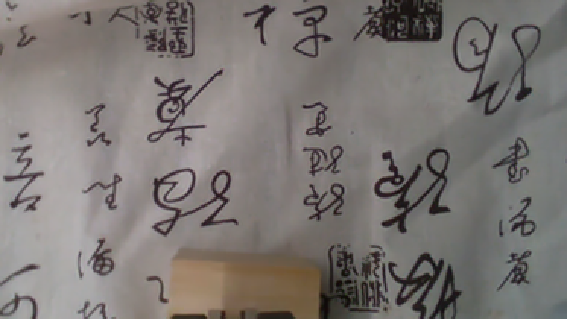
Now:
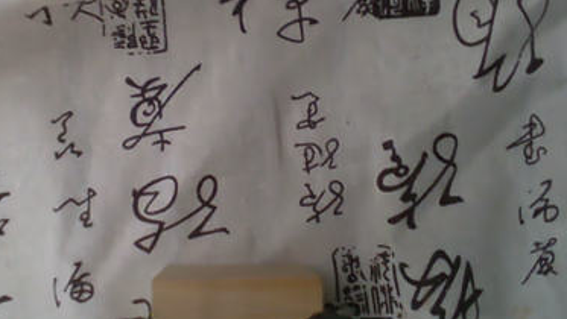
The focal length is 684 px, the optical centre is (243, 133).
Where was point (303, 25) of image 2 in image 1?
[317, 41]
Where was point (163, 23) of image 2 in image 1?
[191, 30]
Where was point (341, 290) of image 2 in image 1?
[334, 283]
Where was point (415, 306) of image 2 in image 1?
[400, 301]
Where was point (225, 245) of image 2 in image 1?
[234, 234]
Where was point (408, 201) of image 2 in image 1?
[401, 207]
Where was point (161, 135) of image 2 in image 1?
[183, 132]
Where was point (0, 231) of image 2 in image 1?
[33, 207]
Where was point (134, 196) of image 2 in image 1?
[155, 184]
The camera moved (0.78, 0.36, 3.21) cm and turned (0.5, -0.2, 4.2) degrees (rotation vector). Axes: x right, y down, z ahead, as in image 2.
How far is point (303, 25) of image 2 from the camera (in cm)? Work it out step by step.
In image 1: (317, 41)
Lens distortion: small
Without the rotation = (317, 41) rotated by (-0.5, 0.2, -4.2) degrees = (313, 42)
Disparity in y = 42 - 25 = 17 px
Pixels from centre = 42 - 133 = -91 px
Depth = (focal length * move down - pixels from centre * move ahead) / disparity = (684 * 0.36 - (-91) * 3.21) / 17 = (246.24 - (-292.11)) / 17 = 538.35 / 17 = 31.7 cm
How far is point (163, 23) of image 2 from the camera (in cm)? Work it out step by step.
In image 1: (191, 30)
Lens distortion: small
Without the rotation = (191, 30) rotated by (-0.5, 0.2, -4.2) degrees = (186, 40)
Disparity in x = 186 - 163 = 23 px
Pixels from centre = 186 - 243 = -57 px
Depth = (focal length * move right - pixels from centre * move ahead) / disparity = (684 * 0.78 - (-57) * 3.21) / 23 = (533.52 - (-182.97)) / 23 = 716.49 / 23 = 31.2 cm
